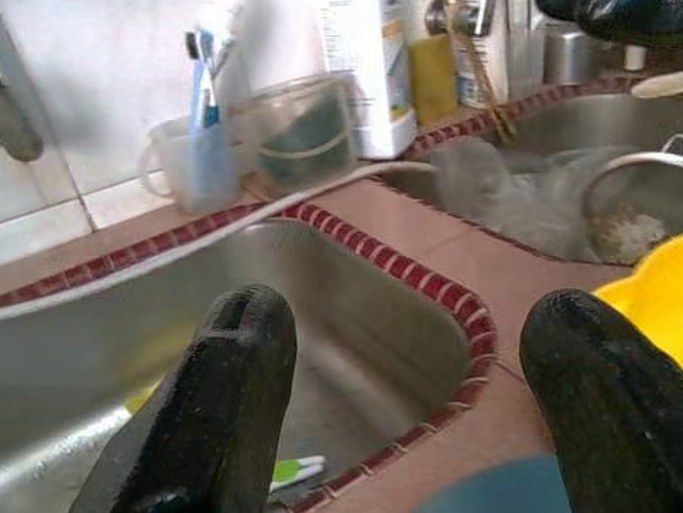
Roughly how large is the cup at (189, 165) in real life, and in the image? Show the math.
Real size: about 8.6 cm
Edge pixels: (189, 120), (189, 212)
Size in the image = 212 - 120 = 92 px
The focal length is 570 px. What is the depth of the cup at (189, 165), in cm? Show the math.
Distance from the camera = focal length * real size / size in the image = 570 * 8.6 / 92 = 53.3 cm
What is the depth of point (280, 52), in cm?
59.2
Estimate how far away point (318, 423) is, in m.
0.502
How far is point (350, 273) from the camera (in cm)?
47.5
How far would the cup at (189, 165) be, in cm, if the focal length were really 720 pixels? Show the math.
Distance from the camera = focal length * real size / size in the image = 720 * 8.6 / 92 = 67.3 cm
